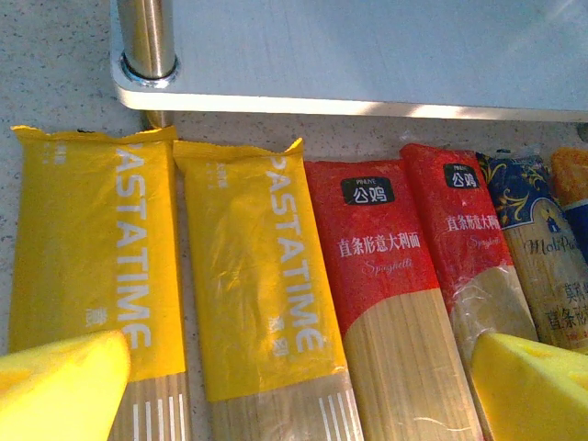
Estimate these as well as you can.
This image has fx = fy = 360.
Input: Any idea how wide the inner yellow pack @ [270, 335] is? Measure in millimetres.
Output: 79 millimetres
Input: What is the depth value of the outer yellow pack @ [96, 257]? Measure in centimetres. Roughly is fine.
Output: 19 centimetres
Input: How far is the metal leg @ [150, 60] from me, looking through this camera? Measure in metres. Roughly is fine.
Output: 0.18 metres
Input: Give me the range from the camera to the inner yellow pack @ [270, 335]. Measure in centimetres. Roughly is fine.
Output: 20 centimetres
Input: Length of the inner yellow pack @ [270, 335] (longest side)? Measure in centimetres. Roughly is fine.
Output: 15 centimetres
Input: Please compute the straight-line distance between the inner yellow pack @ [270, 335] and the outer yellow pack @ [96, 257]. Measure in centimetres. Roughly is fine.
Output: 10 centimetres
